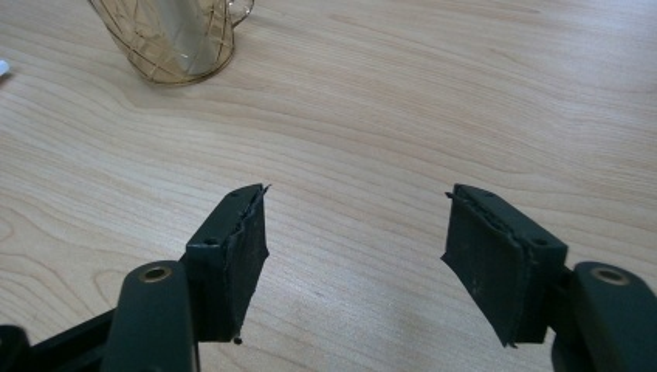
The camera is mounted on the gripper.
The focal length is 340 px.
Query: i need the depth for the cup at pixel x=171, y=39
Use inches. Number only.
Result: 7.5
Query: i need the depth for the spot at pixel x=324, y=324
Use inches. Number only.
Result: 5.3
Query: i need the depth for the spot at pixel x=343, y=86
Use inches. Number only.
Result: 8.3
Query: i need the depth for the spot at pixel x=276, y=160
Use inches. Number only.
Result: 7.1
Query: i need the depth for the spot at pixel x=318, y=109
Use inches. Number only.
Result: 7.9
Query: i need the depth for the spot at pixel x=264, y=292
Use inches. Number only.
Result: 5.6
